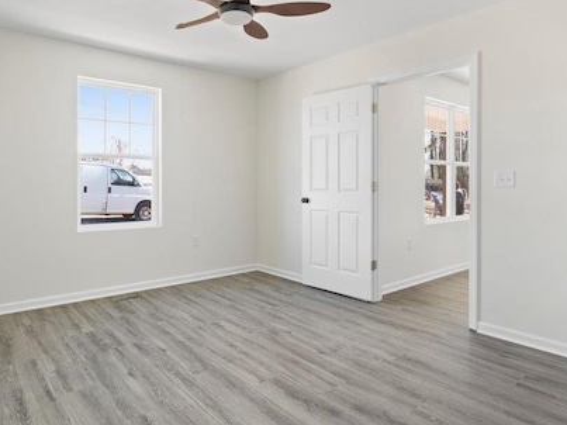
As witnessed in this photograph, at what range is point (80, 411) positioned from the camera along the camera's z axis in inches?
76.2

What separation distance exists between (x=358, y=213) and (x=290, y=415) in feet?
8.18

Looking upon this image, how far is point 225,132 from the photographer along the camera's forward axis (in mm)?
5095

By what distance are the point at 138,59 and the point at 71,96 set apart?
903mm

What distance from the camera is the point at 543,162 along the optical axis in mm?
3167

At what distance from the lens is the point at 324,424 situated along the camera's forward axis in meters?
2.02

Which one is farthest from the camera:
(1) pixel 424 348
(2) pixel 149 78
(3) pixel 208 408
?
(2) pixel 149 78

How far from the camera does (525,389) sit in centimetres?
254

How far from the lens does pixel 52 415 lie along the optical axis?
188 cm

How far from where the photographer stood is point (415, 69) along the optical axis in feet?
12.5

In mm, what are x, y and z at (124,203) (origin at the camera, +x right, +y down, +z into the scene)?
(-1837, -108, 4312)

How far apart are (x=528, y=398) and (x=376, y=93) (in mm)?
2834

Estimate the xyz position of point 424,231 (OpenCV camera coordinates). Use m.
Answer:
(1.67, 0.23, 5.19)

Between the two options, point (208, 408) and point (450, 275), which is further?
point (450, 275)

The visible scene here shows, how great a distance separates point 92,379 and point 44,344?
2.47 feet

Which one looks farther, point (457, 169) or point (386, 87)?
point (457, 169)

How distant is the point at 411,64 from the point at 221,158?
241cm

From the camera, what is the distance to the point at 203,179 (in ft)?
16.0

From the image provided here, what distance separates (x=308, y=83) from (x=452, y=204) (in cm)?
263

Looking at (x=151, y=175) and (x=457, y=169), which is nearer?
(x=151, y=175)

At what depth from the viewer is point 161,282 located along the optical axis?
14.6 ft

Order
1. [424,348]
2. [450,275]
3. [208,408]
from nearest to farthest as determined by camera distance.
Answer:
[208,408] < [424,348] < [450,275]

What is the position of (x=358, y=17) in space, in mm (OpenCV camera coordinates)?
(598, -1644, 3448)
